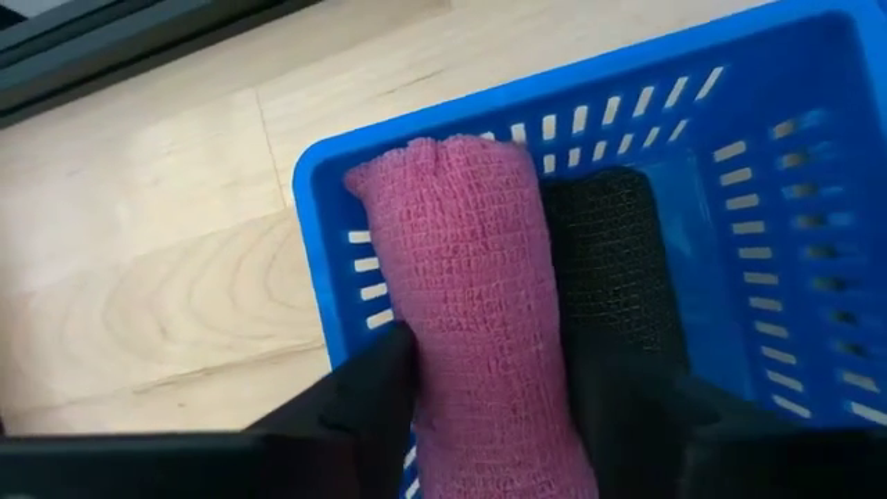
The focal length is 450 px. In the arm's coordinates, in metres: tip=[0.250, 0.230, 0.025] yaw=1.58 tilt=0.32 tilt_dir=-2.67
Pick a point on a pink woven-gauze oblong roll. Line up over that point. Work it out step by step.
Pink woven-gauze oblong roll: at (477, 305)
Where the gripper would land: (488, 332)
Offset right in the image: about -0.001 m
Offset up in the image: about 0.011 m
Image right, in the arm's axes = (cos(yaw), sin(yaw)) = (cos(1.58), sin(1.58)) = (-0.009, 1.000)
Image up, in the arm's axes = (-sin(yaw), cos(yaw)) = (-1.000, -0.009)
Move = offset right * image right + offset up * image up = -0.001 * (-0.009, 1.000) + 0.011 * (-1.000, -0.009) = (-0.011, -0.001) m
Target = tip + move = (0.250, 0.230) + (-0.011, -0.001) = (0.239, 0.229) m
Length of the move = sqrt((-0.011)^2 + (-0.001)^2) = 0.011 m
Lined up already (within 0.02 m)? 0.011 < 0.02, so yes
